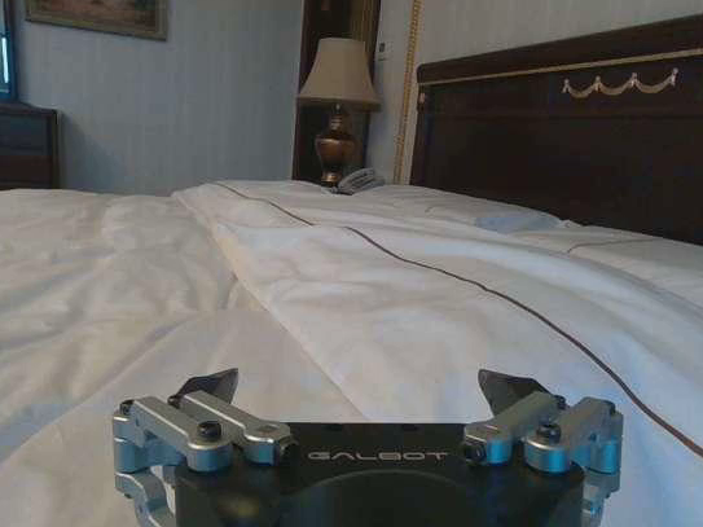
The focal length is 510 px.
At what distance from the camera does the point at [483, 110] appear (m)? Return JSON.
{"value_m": 1.85}
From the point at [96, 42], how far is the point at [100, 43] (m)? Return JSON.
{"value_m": 0.02}
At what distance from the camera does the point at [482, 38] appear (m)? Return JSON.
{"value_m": 1.90}
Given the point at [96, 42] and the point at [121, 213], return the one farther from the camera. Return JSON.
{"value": "point at [96, 42]"}
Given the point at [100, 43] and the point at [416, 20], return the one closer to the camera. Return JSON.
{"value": "point at [416, 20]"}
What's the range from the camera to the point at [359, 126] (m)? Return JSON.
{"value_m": 2.73}
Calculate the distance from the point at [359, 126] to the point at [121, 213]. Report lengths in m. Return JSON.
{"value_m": 1.79}
